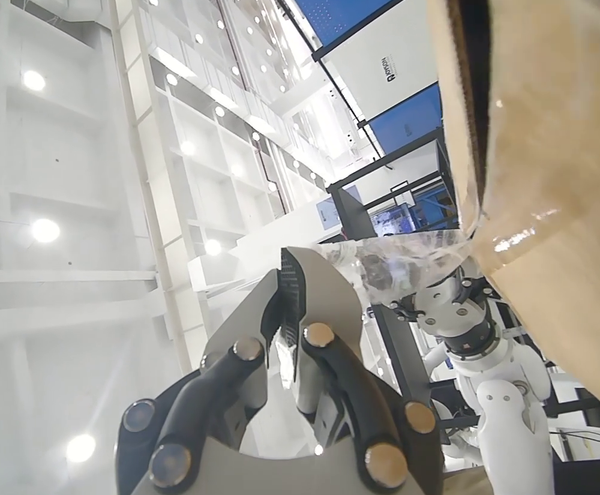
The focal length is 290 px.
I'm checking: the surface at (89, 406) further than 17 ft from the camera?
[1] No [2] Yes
1
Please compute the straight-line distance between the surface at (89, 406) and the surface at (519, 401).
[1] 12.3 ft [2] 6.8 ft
1
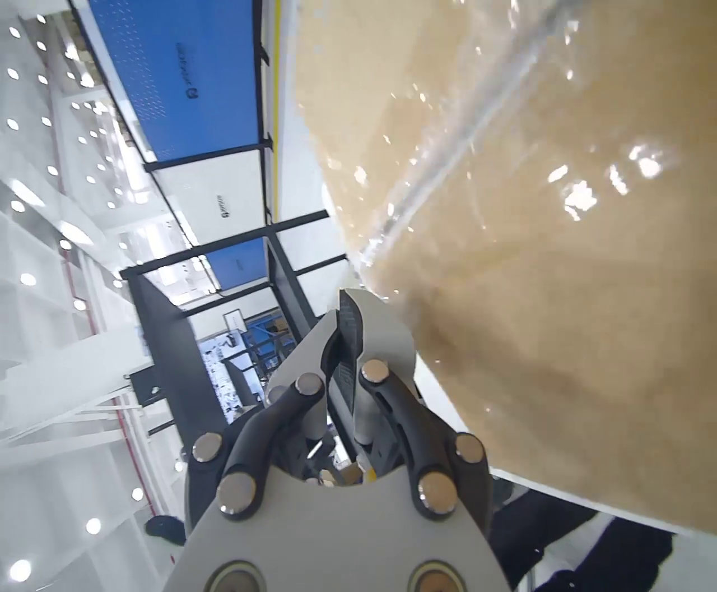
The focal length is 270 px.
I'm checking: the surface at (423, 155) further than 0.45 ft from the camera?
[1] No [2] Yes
2
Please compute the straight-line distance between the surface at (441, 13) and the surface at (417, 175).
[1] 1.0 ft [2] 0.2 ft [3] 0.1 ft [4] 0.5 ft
4
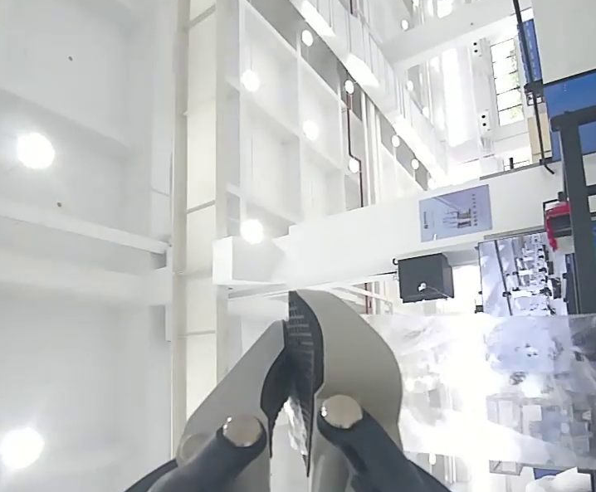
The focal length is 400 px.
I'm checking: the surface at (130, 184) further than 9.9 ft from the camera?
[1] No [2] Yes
2
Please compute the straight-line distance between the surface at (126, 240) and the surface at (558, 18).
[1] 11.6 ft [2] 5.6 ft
1
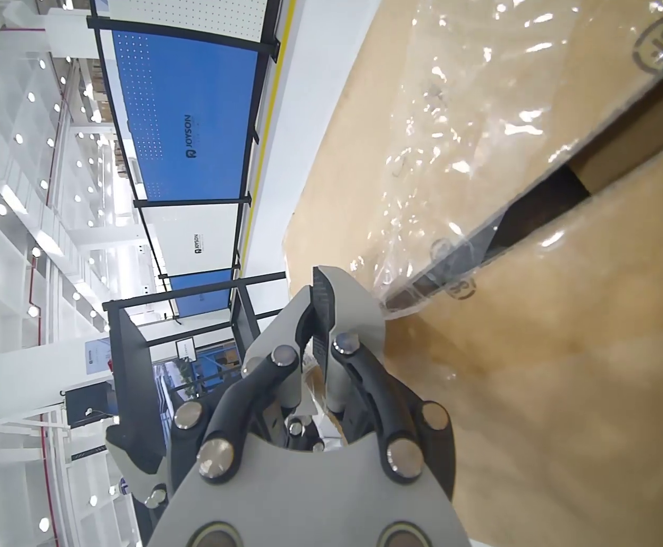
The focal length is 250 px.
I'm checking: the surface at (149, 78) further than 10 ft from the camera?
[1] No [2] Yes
1
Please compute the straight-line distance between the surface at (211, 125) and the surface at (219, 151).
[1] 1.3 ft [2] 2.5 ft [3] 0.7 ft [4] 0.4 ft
3
